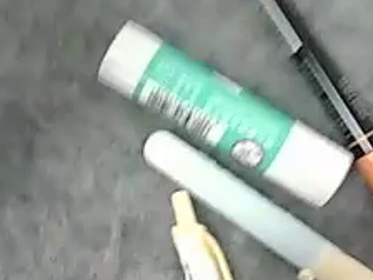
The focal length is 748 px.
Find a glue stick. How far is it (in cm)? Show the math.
Position in the image: (223, 115)
Endpoints: (110, 47), (340, 185)
Size in the image = √((340 - 110)² + (185 - 47)²) = 268 px
True size ≈ 8.2 cm
Depth = focal length · true size / size in the image = 748 · 8.2 / 268 = 22.9 cm
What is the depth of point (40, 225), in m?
0.229
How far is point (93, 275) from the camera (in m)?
0.228
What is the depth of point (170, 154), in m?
0.236
